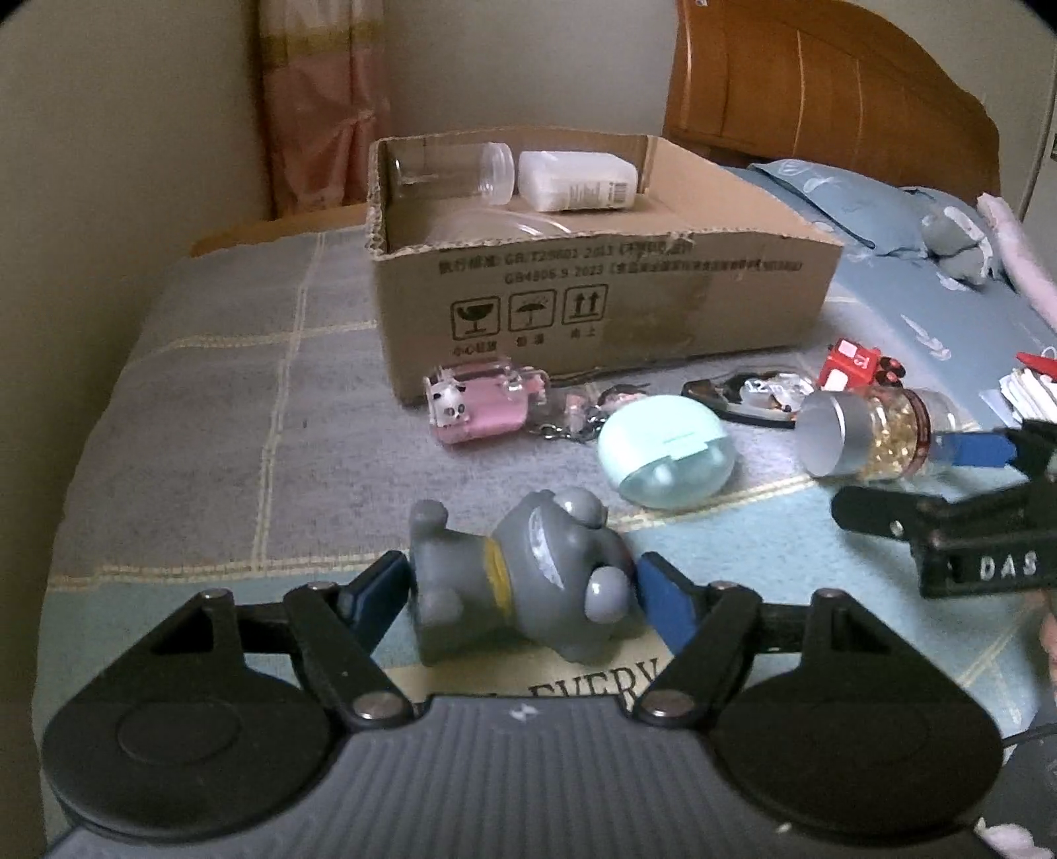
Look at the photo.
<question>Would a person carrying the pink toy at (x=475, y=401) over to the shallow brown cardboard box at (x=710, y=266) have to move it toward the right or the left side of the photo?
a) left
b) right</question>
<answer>b</answer>
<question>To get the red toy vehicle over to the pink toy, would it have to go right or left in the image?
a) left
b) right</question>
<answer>a</answer>
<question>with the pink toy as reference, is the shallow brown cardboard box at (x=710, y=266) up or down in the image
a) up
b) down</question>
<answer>a</answer>
